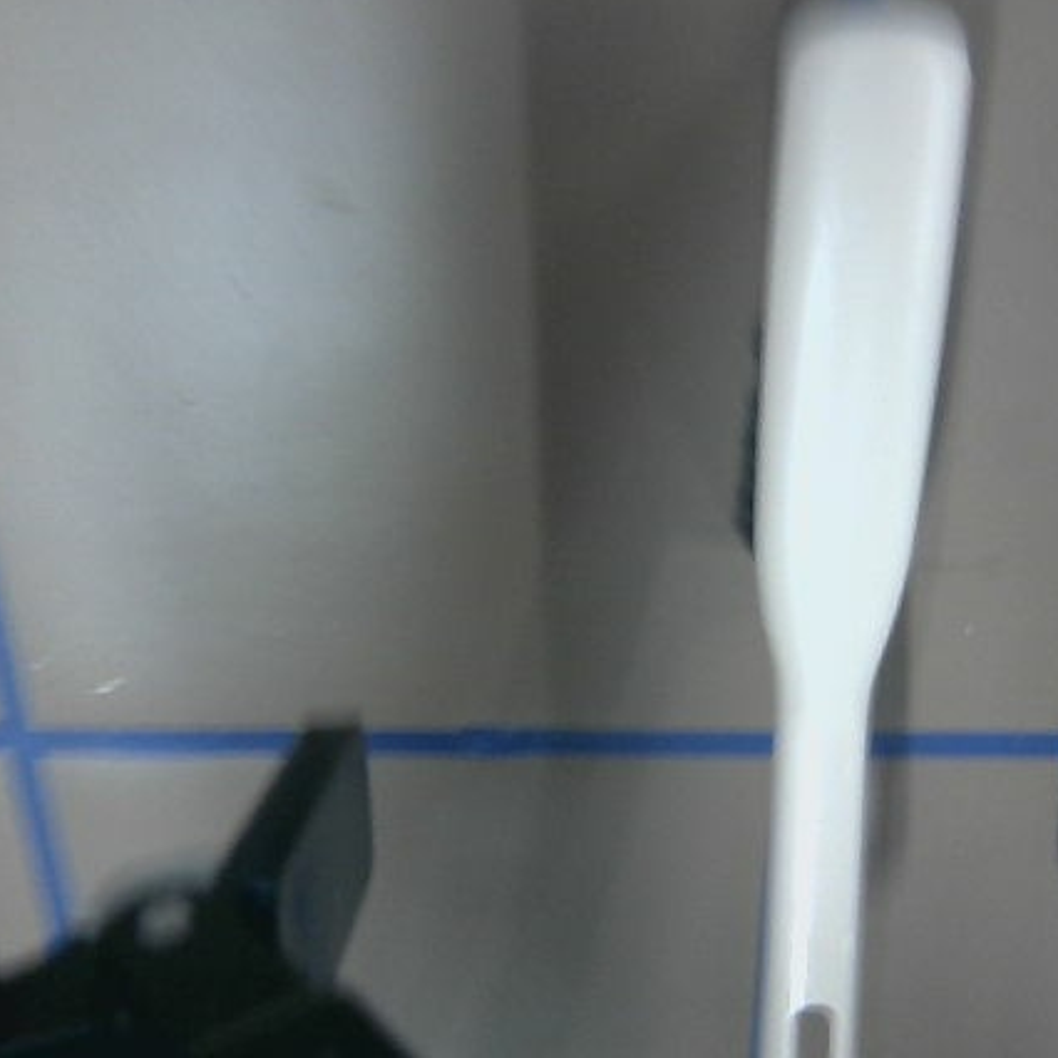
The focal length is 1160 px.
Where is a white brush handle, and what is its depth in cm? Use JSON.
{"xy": [872, 65], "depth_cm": 24.5}
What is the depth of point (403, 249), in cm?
29.3
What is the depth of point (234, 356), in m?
0.304
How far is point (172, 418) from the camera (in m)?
0.310
